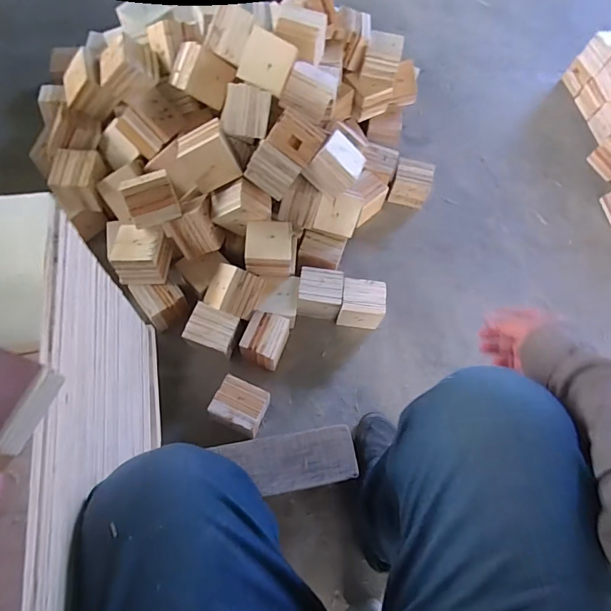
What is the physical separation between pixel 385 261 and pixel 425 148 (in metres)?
0.439

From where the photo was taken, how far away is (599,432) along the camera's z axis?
0.401 m

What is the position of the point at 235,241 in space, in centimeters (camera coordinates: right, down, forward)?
(-16.0, -14.5, 95.4)

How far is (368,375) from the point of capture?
93.9 cm

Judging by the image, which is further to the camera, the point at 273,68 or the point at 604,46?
the point at 604,46

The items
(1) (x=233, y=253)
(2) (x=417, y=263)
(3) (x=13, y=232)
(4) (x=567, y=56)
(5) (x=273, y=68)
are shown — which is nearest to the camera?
(3) (x=13, y=232)

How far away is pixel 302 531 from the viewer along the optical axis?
0.798 metres

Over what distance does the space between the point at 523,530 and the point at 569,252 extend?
99.4 centimetres

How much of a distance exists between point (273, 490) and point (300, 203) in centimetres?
57.2

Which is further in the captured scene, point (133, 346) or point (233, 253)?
point (233, 253)

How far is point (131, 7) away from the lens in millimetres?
1036

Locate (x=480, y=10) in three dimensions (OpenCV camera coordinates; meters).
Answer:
(0.635, -1.074, 1.527)

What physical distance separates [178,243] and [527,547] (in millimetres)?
783

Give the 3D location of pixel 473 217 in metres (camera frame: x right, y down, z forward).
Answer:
(0.456, -0.239, 1.139)

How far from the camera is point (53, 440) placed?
1.242 feet

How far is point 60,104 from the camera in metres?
0.978

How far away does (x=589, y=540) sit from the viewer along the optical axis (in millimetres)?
362

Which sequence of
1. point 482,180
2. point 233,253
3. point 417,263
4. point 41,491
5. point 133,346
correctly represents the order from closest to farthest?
point 41,491
point 133,346
point 233,253
point 417,263
point 482,180

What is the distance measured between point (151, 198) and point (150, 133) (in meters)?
0.168

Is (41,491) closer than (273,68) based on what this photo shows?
Yes

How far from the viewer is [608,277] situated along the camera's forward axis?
1.106 meters

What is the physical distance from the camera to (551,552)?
353mm

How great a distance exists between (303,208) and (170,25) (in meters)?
0.481
